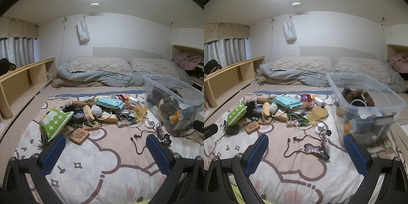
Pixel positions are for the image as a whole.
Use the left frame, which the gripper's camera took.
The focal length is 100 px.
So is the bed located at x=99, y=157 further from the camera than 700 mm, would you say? Nope
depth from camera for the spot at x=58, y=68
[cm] Its depth is about 83.7 cm.
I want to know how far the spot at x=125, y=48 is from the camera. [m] That's 1.238 m.
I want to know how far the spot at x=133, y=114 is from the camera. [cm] It's about 49.7 cm away.
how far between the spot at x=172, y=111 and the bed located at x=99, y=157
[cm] About 37.4 cm.
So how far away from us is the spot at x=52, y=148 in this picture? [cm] Roughly 7.5 cm from the viewpoint.
